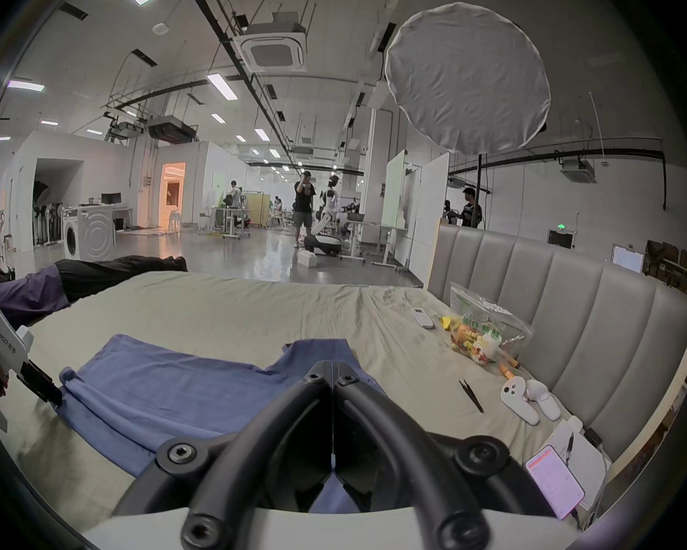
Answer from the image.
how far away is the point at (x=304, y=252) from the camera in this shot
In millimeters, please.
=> About 3311 mm.
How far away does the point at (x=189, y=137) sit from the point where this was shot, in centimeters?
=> Its depth is about 487.9 cm.
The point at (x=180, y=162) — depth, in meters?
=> I'd say 5.114 m.
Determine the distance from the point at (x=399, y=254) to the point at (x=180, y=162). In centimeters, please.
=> Estimated: 720.9 cm.
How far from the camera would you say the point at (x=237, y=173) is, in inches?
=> Close to 250.5 in.
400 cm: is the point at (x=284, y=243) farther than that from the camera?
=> Yes.
